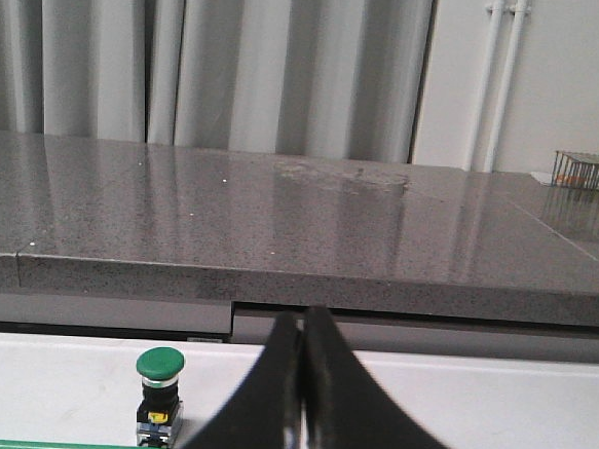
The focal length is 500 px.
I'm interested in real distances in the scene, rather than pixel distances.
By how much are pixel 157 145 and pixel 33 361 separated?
662mm

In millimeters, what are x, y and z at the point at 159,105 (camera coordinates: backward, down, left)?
(-1093, -259, 303)

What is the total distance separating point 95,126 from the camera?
1.127 m

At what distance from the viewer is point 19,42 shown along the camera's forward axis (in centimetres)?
103.9

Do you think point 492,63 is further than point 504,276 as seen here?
Yes

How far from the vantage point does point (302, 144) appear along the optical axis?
3.895ft

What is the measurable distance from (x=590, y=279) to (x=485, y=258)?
117 millimetres

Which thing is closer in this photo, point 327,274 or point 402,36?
point 327,274

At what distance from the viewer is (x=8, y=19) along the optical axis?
1036 mm

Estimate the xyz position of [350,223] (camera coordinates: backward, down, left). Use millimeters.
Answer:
(-724, -2, -74)

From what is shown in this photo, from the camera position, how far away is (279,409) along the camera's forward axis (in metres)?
0.075

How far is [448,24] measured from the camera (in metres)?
1.074

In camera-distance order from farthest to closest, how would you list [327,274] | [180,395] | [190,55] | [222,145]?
[222,145]
[190,55]
[327,274]
[180,395]

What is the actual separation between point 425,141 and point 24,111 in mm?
886

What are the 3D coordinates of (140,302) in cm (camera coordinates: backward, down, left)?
(-57.1, 8.7, 17.8)

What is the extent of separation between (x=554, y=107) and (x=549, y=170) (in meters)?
0.142

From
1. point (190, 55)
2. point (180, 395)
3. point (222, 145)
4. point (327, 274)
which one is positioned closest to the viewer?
point (180, 395)

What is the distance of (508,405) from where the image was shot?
1.737 feet

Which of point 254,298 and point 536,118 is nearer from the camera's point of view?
point 254,298

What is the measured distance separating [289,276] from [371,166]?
23.59 inches

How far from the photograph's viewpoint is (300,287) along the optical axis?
1.820ft

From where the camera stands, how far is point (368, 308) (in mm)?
567

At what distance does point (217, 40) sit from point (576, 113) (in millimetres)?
805
